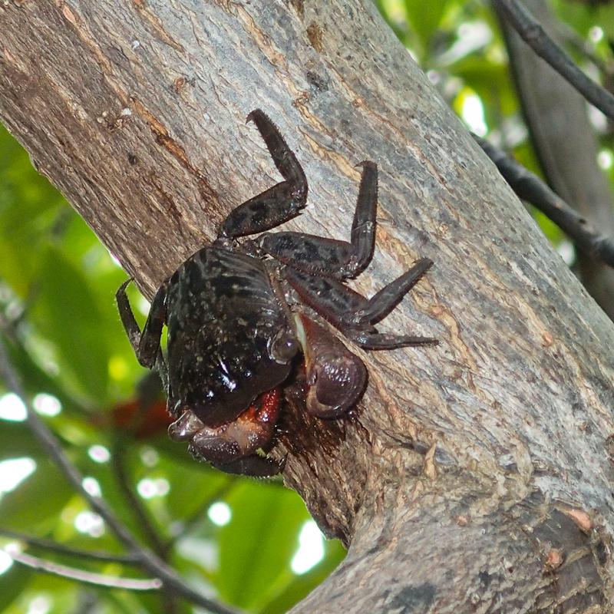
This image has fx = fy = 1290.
Q: Give your best guess for how wide the dark crab at (264, 325) is. In centimetres, please.
A: 6.6
